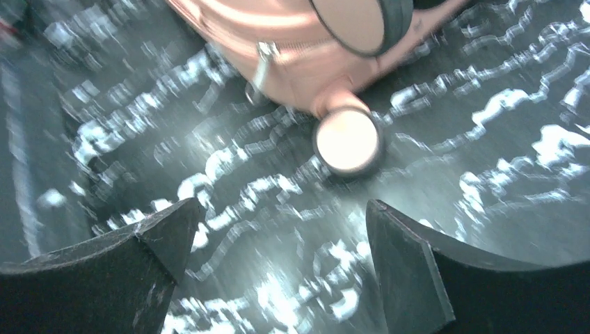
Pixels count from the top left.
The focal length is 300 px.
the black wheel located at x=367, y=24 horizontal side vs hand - Right
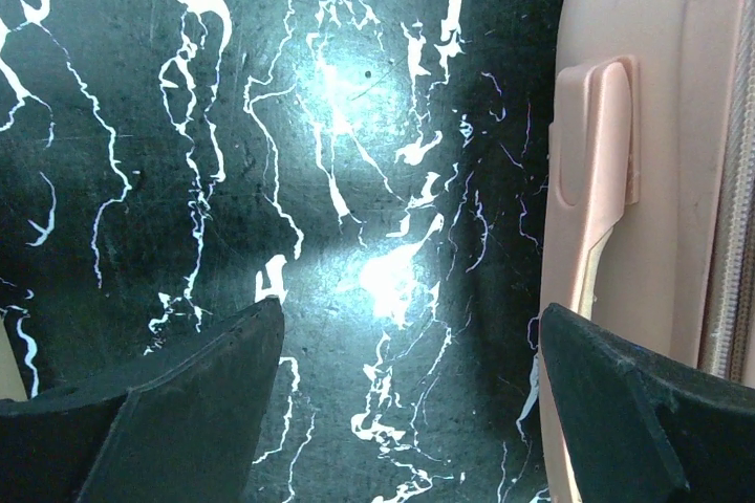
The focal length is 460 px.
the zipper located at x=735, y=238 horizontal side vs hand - Right
